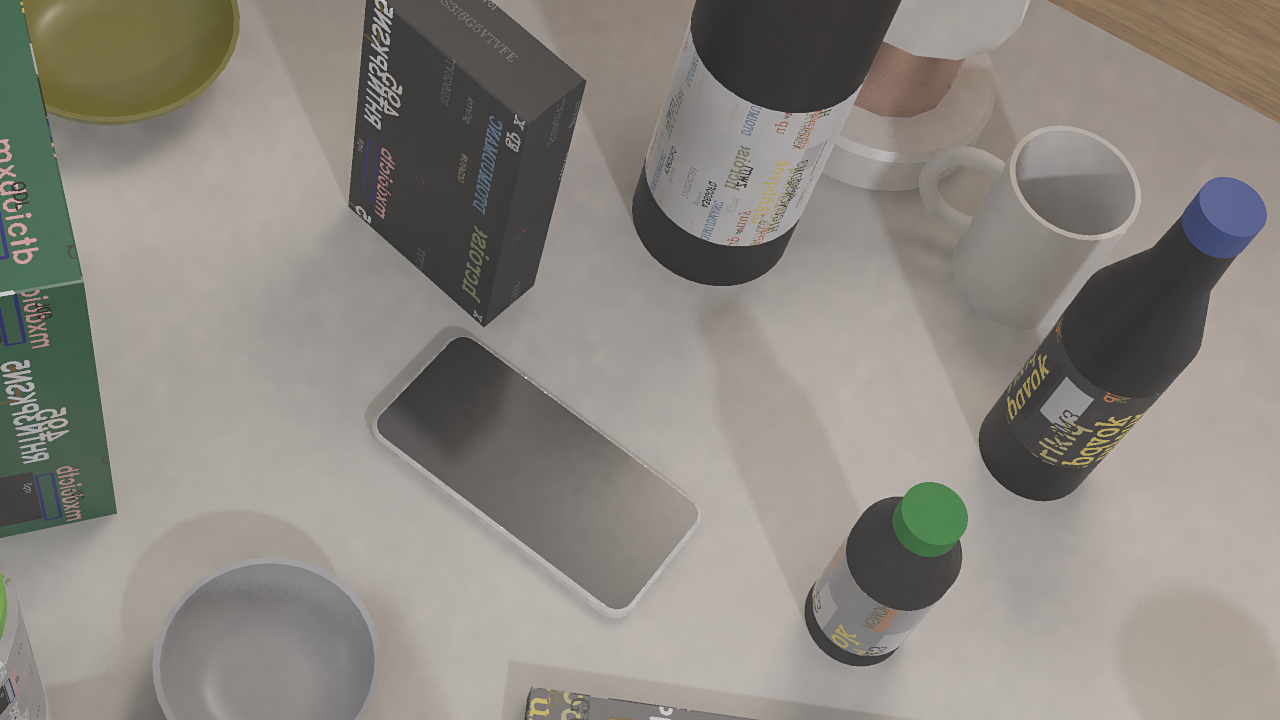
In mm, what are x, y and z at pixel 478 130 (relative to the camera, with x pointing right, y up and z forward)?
(-72, 103, 834)

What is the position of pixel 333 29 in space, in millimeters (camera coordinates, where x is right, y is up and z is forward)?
(-169, 182, 1028)

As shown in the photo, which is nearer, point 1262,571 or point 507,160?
point 507,160

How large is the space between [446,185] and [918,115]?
289 mm

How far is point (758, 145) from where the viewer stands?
0.882 meters

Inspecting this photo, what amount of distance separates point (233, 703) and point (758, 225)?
1.136ft

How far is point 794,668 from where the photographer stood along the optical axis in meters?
0.894

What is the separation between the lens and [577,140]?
1022 millimetres

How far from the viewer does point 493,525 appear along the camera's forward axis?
2.931 feet

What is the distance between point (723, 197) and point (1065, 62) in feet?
0.998

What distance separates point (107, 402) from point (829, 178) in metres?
0.409

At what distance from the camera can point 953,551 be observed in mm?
823

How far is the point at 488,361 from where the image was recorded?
935 millimetres

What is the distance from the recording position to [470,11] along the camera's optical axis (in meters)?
0.827

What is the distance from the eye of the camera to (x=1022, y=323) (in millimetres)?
1009

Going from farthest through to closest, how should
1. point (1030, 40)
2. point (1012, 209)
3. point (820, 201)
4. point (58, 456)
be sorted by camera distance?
point (1030, 40) > point (820, 201) > point (1012, 209) > point (58, 456)

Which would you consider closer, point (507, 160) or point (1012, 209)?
point (507, 160)
